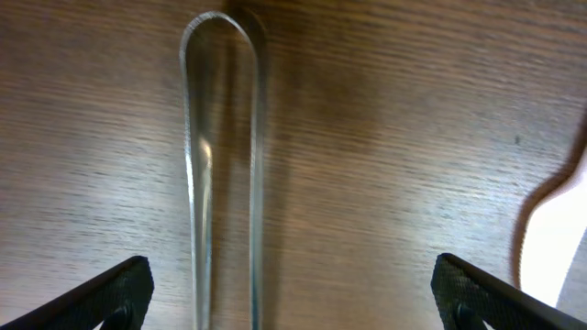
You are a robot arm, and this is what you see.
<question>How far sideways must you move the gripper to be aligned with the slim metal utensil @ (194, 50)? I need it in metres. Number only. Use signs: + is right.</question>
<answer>-0.032</answer>
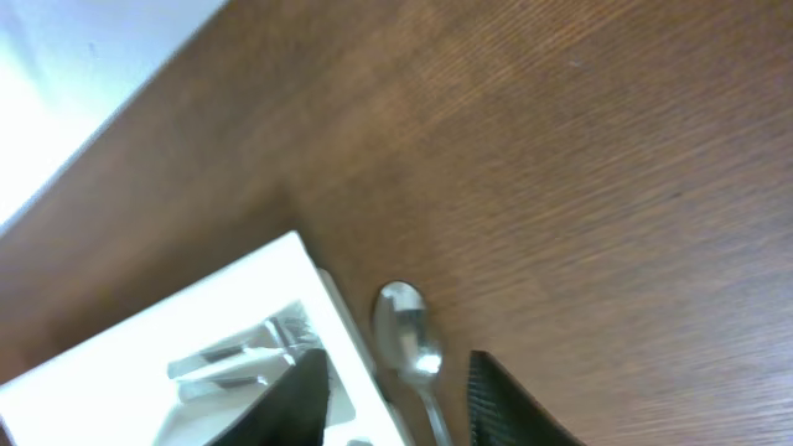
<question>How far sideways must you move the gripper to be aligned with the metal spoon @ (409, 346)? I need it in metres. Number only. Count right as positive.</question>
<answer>0.010</answer>
